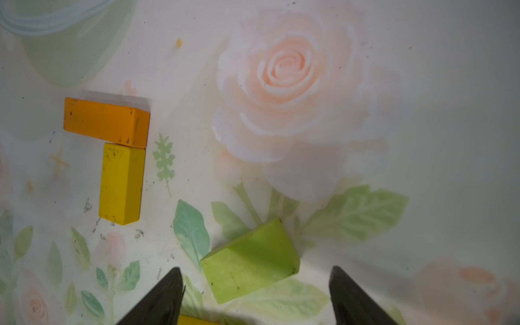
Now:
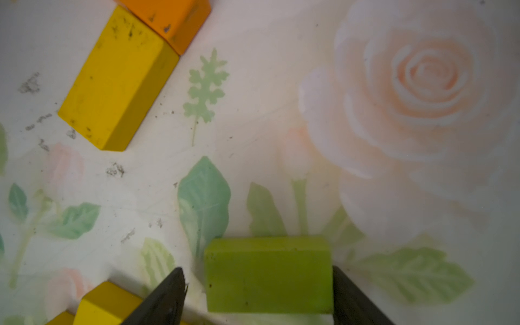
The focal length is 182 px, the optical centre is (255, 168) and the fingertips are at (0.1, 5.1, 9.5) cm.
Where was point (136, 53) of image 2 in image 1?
[120, 162]
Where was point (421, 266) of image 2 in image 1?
[355, 205]
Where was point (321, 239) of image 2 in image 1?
[271, 219]
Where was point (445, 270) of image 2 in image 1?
[376, 199]
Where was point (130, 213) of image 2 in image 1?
[155, 257]
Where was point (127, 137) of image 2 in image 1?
[136, 210]
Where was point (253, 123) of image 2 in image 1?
[196, 164]
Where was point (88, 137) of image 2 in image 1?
[114, 221]
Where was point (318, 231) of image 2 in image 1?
[266, 214]
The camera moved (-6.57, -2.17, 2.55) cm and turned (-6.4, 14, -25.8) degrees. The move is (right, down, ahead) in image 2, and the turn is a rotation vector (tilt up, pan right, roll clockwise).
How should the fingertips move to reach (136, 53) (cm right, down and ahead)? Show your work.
In image 1: (120, 162)
Lens distortion: small
Without the rotation = (120, 162) rotated by (6.4, -14, 25.8) degrees = (57, 50)
Shift in x = 57 - 136 = -79 px
Pixels from centre = 57 - 255 = -198 px
Depth = (focal length * move right - pixels from centre * move ahead) / shift = (182 * (-6.57) - (-198) * 2.55) / (-79) = (-1195.74 - (-504.9)) / (-79) = -690.84 / (-79) = 8.7 cm
Right of the camera ≈ -5.6 cm
Down from the camera ≈ -5.1 cm
From the fingertips = (right, down, depth) - fingertips = (-5.6, -5.1, 8.7) - (0.1, 5.1, 9.5) = (-5.7, -10.2, -0.8) cm
If I closed now, would that point be between the fingertips? no
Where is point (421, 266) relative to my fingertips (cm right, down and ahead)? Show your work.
In image 1: (355, 205)
Lens distortion: small
Without the rotation = (355, 205) rotated by (6.4, -14, 25.8) degrees = (284, 209)
Shift in x = 284 - 421 = -137 px
Pixels from centre = 284 - 255 = 29 px
Depth = (focal length * move right - pixels from centre * move ahead) / shift = (182 * (-6.57) - 29 * 2.55) / (-137) = (-1195.74 - 73.95) / (-137) = -1269.69 / (-137) = 9.3 cm
Right of the camera ≈ 8.5 cm
Down from the camera ≈ 4.7 cm
From the fingertips = (right, down, depth) - fingertips = (8.5, 4.7, 9.3) - (0.1, 5.1, 9.5) = (8.4, -0.4, -0.2) cm
If I closed now, would that point be between the fingertips? no
